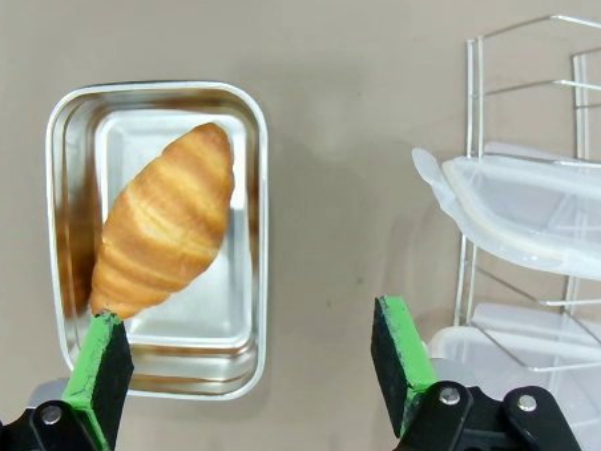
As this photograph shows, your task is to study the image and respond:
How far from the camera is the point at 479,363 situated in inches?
12.31

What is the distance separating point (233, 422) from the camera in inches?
13.27

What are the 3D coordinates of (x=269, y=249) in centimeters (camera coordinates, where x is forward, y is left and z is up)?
(32.1, 2.1, -1.6)

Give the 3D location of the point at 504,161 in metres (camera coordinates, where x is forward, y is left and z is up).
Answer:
(0.311, -0.141, 0.043)

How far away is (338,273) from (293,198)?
0.192 feet

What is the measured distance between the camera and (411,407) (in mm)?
102

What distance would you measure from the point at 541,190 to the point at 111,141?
0.299 m

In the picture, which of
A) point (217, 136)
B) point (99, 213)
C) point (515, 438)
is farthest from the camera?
point (99, 213)

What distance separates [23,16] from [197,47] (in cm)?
14.5

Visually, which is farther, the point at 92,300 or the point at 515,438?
the point at 92,300

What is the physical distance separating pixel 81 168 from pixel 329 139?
16.6cm

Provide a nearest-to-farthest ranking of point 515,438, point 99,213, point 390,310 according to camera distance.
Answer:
point 515,438 → point 390,310 → point 99,213

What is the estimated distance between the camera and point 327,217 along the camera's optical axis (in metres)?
0.318

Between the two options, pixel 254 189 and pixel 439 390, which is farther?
pixel 254 189

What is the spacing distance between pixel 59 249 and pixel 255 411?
0.180 m

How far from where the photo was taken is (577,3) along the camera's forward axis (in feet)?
0.983

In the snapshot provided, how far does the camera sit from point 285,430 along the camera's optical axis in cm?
33.8

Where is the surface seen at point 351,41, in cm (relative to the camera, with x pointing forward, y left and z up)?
(30.4, -3.5, 12.1)

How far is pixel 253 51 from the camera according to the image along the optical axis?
12.00 inches

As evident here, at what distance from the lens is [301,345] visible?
330 mm

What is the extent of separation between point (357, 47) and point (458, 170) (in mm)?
105

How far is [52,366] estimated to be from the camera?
1.088 feet

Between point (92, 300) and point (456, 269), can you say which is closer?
point (92, 300)
